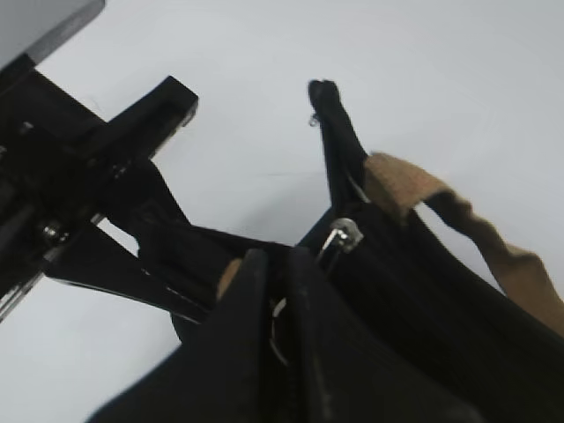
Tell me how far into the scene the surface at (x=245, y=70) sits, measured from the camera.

~17.2 inches

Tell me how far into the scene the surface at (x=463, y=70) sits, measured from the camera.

~15.2 inches

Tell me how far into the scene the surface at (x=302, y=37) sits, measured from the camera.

~17.6 inches

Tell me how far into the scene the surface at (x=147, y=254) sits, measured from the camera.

~7.0 inches

